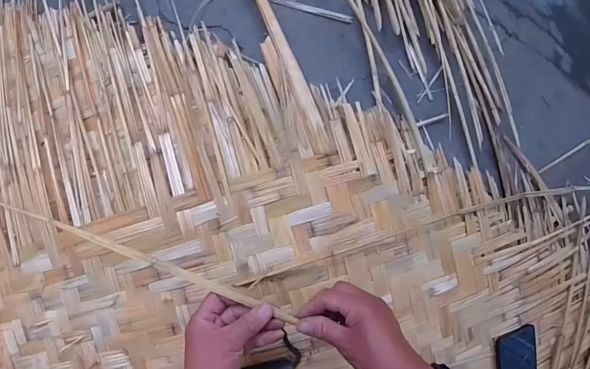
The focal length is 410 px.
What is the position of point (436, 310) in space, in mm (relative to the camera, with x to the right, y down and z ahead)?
(209, 169, 542)

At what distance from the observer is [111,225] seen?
19.97 inches

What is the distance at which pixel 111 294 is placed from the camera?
500 millimetres

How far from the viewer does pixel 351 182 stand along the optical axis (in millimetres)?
553

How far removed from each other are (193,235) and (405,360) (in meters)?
0.310

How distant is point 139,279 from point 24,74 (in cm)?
39.5

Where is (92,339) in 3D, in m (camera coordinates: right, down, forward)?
(-0.274, 0.217, 0.488)

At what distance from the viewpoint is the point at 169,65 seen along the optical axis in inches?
21.86

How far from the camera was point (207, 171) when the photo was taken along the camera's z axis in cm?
53.2

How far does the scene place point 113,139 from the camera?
21.36 inches

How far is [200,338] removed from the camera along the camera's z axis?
0.379 metres

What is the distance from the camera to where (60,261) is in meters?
0.500

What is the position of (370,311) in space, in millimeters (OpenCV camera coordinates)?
(78, 121, 386)

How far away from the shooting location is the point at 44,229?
501 mm
